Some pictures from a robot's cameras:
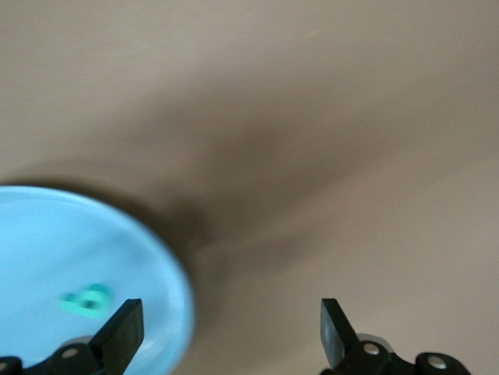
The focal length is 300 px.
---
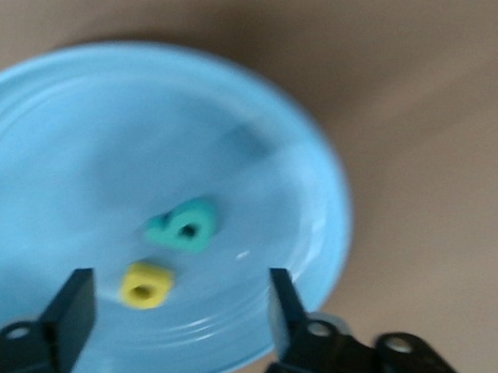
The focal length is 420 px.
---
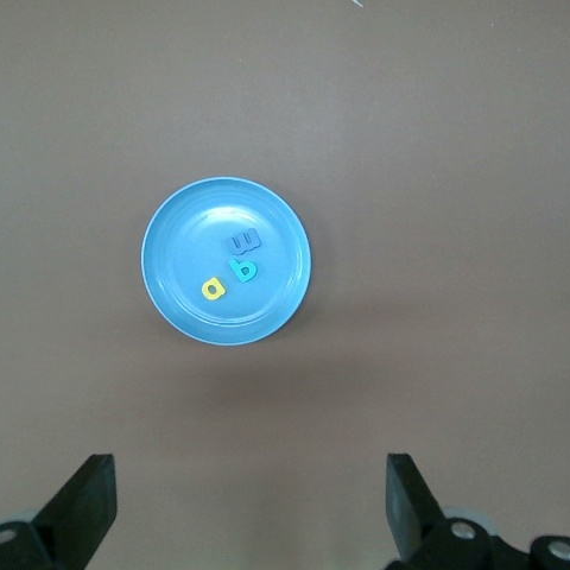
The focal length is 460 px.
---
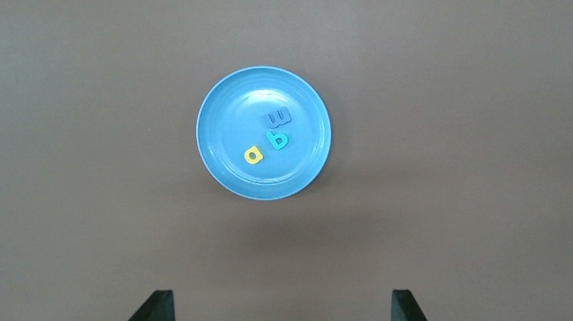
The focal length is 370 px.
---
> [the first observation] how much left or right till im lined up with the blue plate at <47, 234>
That's 12.8 centimeters left.
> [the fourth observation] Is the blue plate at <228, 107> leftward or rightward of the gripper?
Left!
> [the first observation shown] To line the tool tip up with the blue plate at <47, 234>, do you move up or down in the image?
Shift up.
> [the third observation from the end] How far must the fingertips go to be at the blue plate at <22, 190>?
Estimated at 8.5 centimeters.
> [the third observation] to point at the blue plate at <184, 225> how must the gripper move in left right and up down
Jog 10.5 centimeters left and 10.5 centimeters up.
